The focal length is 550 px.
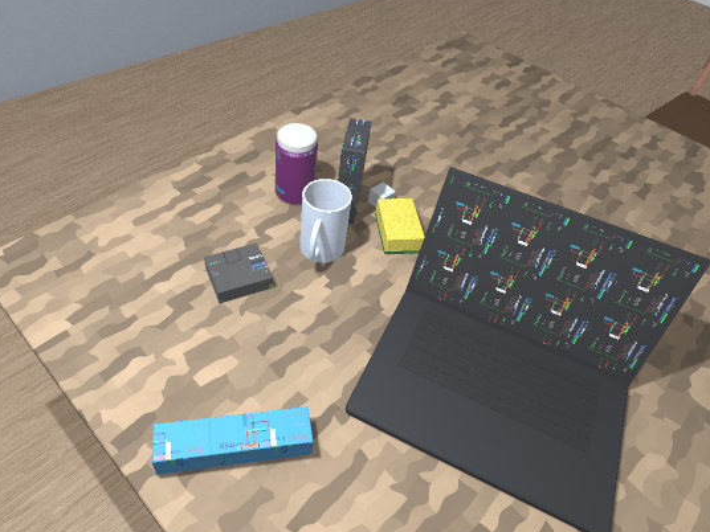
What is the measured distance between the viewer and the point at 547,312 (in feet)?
2.59

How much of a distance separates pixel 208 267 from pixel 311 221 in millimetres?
173

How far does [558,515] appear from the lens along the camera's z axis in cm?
66.3

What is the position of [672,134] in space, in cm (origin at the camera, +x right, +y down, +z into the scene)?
(71.8, -30.0, 126.2)

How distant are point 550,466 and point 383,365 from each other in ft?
0.79

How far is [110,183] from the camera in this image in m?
2.21

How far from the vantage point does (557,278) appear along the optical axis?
0.77 metres

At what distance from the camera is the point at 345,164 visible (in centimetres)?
86.1

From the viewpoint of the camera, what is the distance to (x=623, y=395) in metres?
0.78

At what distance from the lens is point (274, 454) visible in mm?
663

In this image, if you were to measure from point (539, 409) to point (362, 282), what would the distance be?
0.31 meters

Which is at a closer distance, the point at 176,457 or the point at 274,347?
the point at 176,457

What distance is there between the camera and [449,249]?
804mm

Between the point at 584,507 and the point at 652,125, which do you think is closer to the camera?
the point at 584,507

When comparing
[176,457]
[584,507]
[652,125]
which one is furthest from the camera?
[652,125]

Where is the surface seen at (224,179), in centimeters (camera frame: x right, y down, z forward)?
(-24.2, -16.1, 99.8)

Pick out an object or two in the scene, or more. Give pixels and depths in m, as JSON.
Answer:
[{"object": "box", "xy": [354, 160], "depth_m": 0.853}, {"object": "sponge", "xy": [399, 225], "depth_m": 0.914}, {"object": "jar", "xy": [294, 160], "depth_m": 0.894}]

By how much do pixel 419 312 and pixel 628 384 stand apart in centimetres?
30.6
